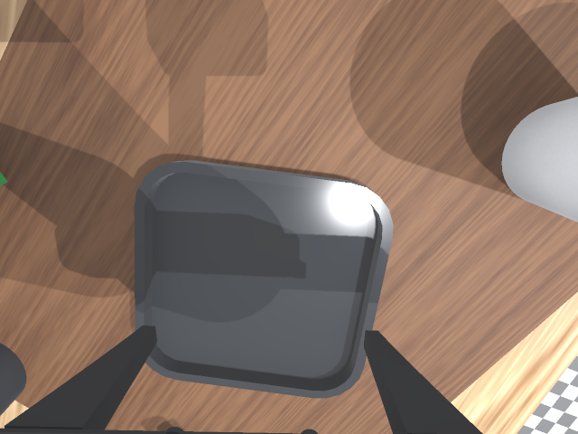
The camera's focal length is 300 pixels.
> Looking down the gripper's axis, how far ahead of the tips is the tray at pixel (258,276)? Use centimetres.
~4.7 centimeters
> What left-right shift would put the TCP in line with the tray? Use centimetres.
0.5 centimeters left
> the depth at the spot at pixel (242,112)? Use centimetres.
~15.2 centimeters
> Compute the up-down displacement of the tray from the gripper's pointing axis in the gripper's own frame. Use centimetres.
0.4 centimeters up
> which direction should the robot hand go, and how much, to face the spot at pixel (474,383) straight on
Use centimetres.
13.0 centimeters right, 7.1 centimeters down
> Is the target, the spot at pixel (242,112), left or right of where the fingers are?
Left
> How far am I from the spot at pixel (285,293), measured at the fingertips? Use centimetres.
~4.7 centimeters
